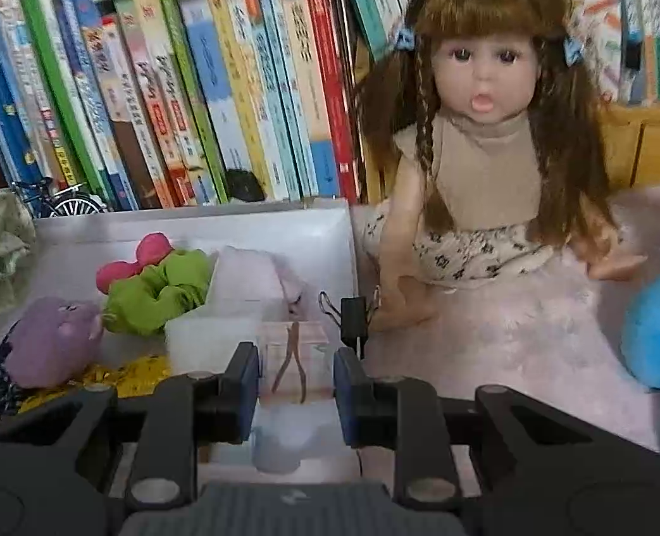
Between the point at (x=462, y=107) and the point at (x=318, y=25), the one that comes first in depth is the point at (x=462, y=107).
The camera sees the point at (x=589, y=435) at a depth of three inches.
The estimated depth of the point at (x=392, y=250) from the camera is twelve inches.
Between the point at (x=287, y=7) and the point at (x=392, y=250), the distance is nine inches.
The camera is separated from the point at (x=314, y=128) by sixteen inches.
